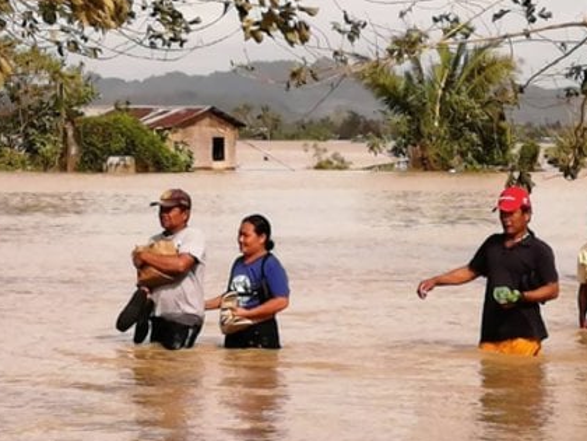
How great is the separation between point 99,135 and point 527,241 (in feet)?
153

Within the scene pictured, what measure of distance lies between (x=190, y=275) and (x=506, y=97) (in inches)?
290

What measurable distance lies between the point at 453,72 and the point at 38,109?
14590 millimetres

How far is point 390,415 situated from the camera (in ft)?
33.4

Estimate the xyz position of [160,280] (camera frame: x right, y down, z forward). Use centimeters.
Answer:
(-86, 39, 1156)

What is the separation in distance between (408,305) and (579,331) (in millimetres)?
3697

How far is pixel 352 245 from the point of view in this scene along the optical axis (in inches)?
1047

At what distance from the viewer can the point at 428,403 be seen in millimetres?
10576

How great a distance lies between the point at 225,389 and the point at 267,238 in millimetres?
1077

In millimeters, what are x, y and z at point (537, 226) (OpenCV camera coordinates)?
(4424, 101, 32124)

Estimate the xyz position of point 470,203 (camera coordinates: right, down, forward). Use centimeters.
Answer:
(392, -37, 3927)

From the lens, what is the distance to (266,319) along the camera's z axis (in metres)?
11.6

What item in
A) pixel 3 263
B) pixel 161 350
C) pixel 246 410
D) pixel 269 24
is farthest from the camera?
pixel 3 263

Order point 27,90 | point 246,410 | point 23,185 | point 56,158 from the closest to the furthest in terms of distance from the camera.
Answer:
point 246,410, point 27,90, point 23,185, point 56,158

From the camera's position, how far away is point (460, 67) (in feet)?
173

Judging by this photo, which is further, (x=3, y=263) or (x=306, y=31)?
(x=3, y=263)

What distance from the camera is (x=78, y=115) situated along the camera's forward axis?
57364 mm

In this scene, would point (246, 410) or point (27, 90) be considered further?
point (27, 90)

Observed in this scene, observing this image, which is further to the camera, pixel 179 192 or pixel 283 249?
pixel 283 249

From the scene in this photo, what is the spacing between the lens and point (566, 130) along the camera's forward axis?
18625 millimetres

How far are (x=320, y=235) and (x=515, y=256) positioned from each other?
59.1 feet

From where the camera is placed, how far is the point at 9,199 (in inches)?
1546

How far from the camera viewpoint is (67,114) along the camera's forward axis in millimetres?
56308
